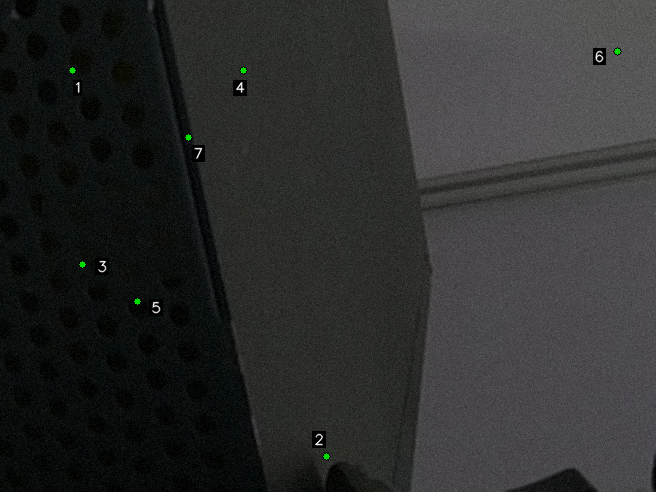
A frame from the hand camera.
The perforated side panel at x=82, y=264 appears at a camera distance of 11 cm.
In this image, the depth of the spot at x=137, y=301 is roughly 11 cm.
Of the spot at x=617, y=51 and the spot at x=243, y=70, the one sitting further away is the spot at x=617, y=51.
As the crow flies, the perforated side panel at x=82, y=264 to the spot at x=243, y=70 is 4 cm.
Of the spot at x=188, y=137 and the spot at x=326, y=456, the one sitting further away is the spot at x=326, y=456.
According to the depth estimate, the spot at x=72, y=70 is 11 cm from the camera.
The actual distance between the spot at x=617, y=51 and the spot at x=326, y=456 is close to 90 cm.
